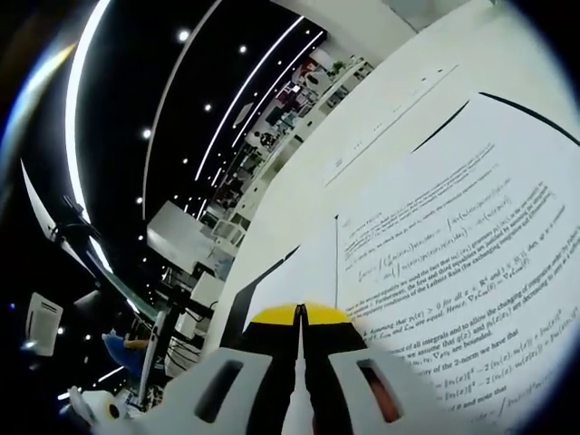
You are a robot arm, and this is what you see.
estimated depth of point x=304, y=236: 0.263 meters
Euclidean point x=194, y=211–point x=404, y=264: 5.825 meters
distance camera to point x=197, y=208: 5.051 meters
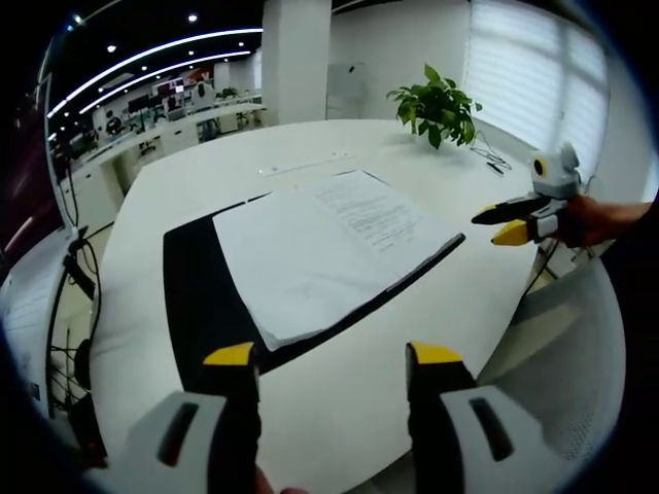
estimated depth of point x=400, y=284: 0.280 meters
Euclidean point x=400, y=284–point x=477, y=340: 0.134 meters
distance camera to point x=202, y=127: 3.390 meters
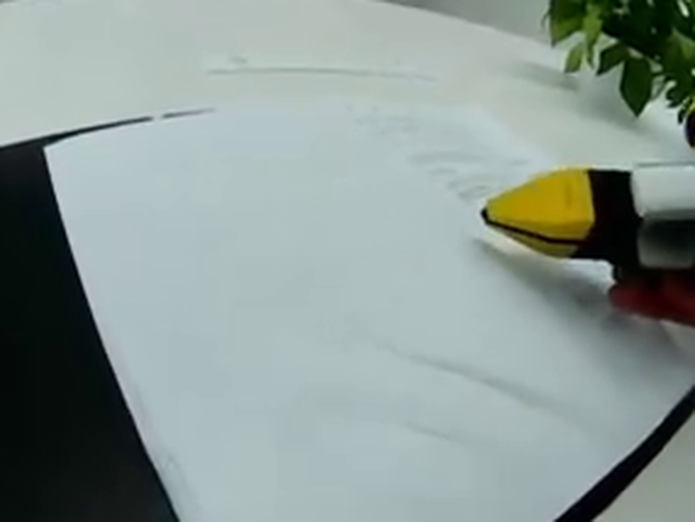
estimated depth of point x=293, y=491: 0.132 meters
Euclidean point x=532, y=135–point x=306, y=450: 0.439 meters
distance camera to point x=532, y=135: 0.488 meters
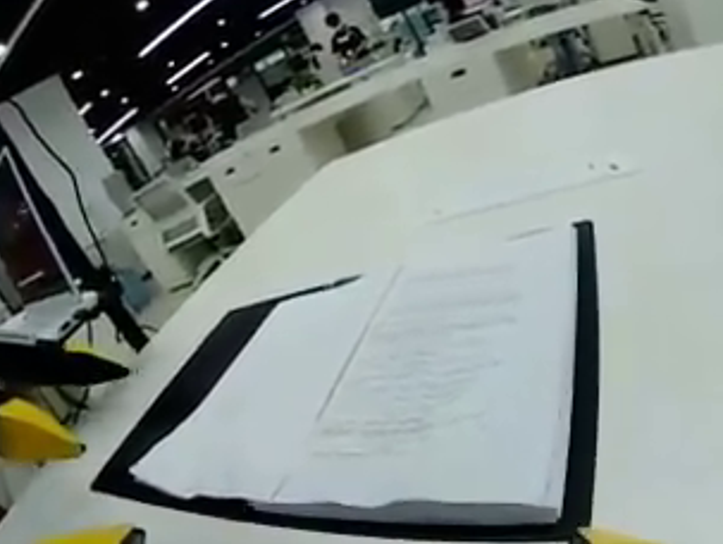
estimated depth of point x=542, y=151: 0.666 meters
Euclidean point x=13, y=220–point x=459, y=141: 0.773 meters
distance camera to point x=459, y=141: 0.907 meters
